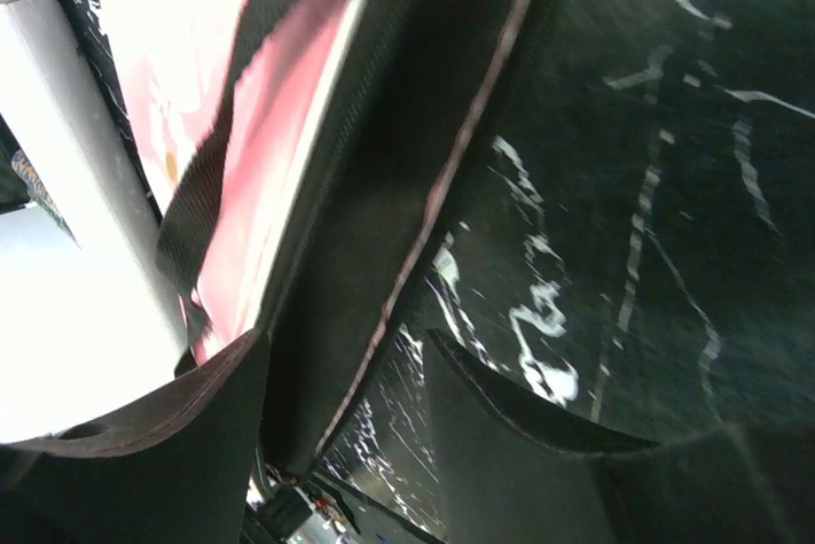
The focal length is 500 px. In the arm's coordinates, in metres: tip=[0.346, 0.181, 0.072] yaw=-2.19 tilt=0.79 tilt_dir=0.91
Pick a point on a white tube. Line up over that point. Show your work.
White tube: at (10, 26)
Where the gripper would land: (463, 243)
Gap right in the picture ≈ -0.287 m
Gap up in the picture ≈ 0.009 m
Picture right, in the arm's axes = (cos(yaw), sin(yaw)) = (cos(-2.19), sin(-2.19)) = (-0.580, -0.814)
Picture up, in the arm's axes = (-sin(yaw), cos(yaw)) = (0.814, -0.580)
Move = gap right × picture right + gap up × picture up = -0.287 × (-0.580, -0.814) + 0.009 × (0.814, -0.580) = (0.174, 0.228) m
New position = tip + move = (0.346, 0.181) + (0.174, 0.228) = (0.520, 0.409) m
Length of the move = √(0.174² + 0.228²) = 0.287 m
Already lined up (within 0.02 m)? 0.287 ≥ 0.02, so no
